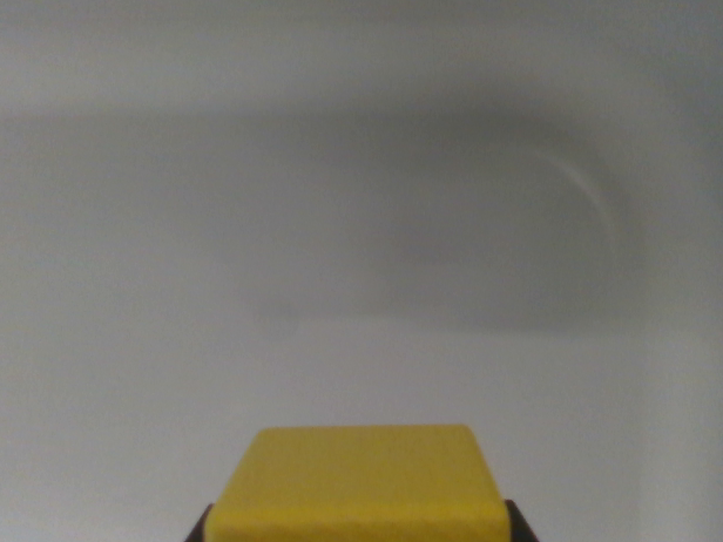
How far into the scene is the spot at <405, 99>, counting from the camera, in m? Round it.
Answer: 0.23
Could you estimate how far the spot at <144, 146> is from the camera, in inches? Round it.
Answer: 9
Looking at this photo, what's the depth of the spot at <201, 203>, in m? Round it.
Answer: 0.23
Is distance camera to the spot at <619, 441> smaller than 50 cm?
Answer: Yes
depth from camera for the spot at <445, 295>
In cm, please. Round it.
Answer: 23
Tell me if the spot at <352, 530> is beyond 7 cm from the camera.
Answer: Yes
